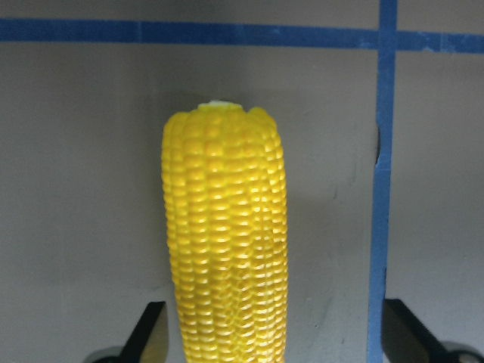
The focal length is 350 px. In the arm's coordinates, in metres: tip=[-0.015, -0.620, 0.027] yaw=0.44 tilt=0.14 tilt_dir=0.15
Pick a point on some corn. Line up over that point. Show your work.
Corn: at (224, 174)
Spot straight below the gripper: (271, 308)
Error right in the image ≈ -0.022 m
Error up in the image ≈ 0.066 m
Image right, in the arm's axes = (cos(yaw), sin(yaw)) = (cos(0.44), sin(0.44)) = (0.905, 0.426)
Image up, in the arm's axes = (-sin(yaw), cos(yaw)) = (-0.426, 0.905)
Move = error right × image right + error up × image up = -0.022 × (0.905, 0.426) + 0.066 × (-0.426, 0.905) = (-0.048, 0.050) m
Goal = tip + move = (-0.015, -0.620) + (-0.048, 0.050) = (-0.063, -0.570) m
Distance to move = √((-0.048)² + 0.050²) = 0.069 m
Lined up to begin with (within 0.02 m)? 0.069 ≥ 0.02, so no
